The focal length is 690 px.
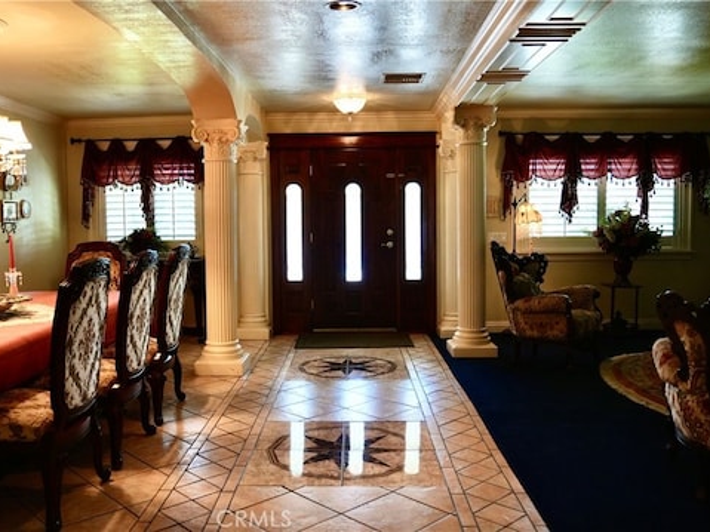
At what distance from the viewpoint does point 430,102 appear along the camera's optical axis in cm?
677

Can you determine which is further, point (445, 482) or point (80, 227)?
point (80, 227)

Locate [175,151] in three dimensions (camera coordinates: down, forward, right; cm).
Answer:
(-125, 749, -196)

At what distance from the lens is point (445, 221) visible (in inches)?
292

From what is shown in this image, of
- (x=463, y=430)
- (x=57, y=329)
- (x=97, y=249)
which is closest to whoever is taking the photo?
(x=57, y=329)

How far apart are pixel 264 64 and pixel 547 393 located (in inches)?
122

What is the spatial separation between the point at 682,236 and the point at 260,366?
15.9 feet

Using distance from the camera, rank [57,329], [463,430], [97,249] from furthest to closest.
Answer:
[97,249], [463,430], [57,329]

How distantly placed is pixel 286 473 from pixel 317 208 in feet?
14.6

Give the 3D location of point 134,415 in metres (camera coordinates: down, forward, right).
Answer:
(0.97, 4.45, -1.44)

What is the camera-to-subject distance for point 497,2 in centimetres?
361

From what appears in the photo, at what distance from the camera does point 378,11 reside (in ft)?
12.1

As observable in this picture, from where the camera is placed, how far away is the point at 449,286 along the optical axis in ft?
24.3

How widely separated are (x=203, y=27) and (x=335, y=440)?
248 centimetres

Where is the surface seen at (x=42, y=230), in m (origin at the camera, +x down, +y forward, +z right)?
(-0.38, 7.20, -3.31)

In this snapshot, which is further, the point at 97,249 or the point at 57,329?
the point at 97,249

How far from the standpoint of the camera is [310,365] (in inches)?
237

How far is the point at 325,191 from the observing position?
24.7 feet

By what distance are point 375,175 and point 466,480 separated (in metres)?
4.66

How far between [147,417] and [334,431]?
110 cm

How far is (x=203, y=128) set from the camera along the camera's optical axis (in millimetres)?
5412

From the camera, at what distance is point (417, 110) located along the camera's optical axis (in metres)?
7.21

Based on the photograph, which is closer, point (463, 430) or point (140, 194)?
point (463, 430)
